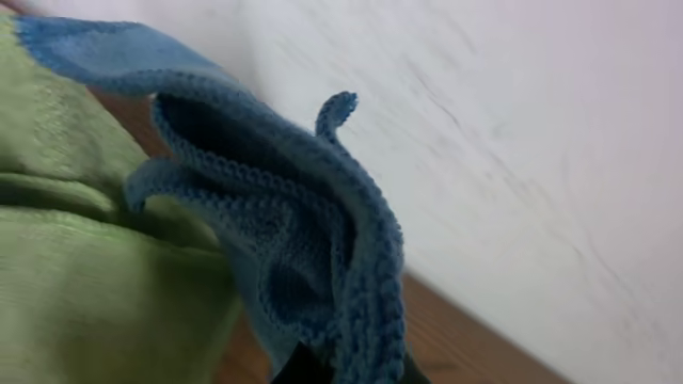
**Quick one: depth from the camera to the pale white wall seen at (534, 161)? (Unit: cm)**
29.0

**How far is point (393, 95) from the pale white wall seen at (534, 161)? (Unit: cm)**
13.3

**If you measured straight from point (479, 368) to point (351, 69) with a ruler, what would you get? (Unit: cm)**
39.7

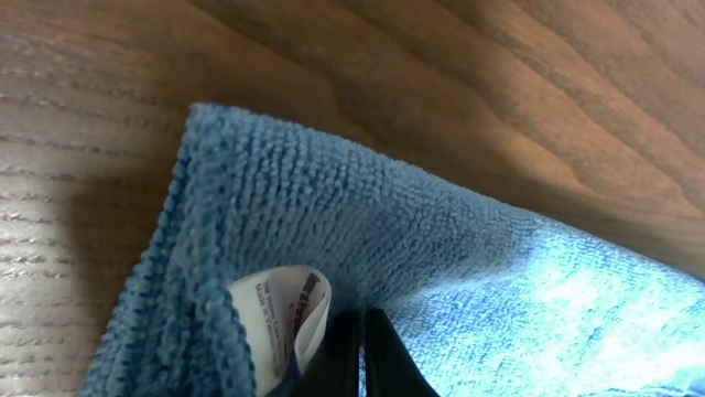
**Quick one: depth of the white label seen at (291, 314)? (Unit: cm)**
7.5

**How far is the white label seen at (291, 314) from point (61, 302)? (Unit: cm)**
4.5

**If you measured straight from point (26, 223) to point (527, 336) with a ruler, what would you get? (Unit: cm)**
14.0

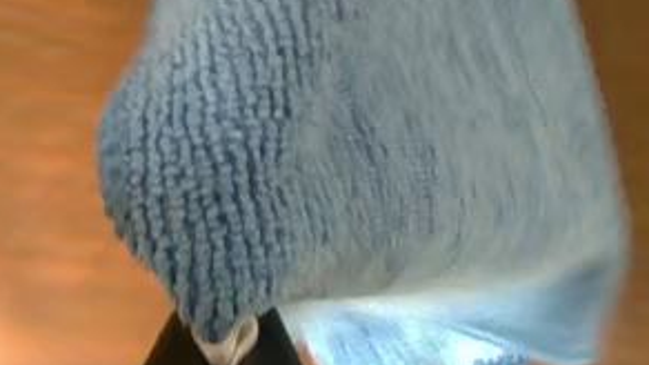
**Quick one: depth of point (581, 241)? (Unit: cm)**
23.2

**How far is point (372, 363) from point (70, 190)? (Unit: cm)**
9.6

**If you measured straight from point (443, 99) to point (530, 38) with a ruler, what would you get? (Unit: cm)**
3.9

